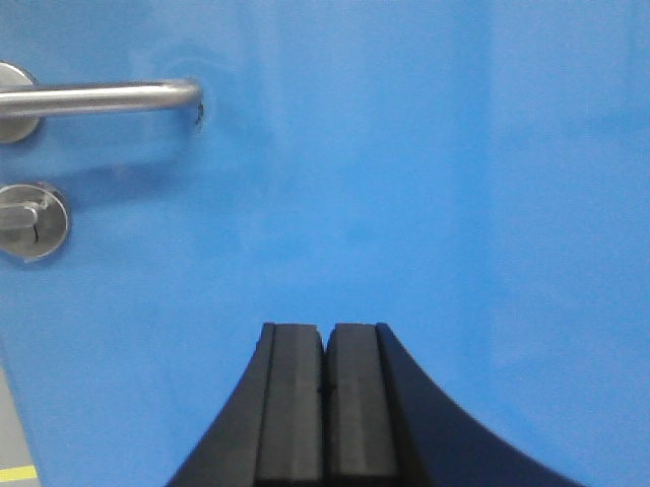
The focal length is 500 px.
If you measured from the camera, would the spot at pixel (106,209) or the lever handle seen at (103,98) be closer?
The lever handle seen at (103,98), I think.
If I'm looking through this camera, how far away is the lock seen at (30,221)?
Looks like 36.9 centimetres.
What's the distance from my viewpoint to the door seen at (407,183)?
Somewhere near 41.4 centimetres.
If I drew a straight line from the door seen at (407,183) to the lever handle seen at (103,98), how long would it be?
Looks like 23.2 centimetres.
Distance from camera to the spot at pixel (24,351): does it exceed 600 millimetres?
No
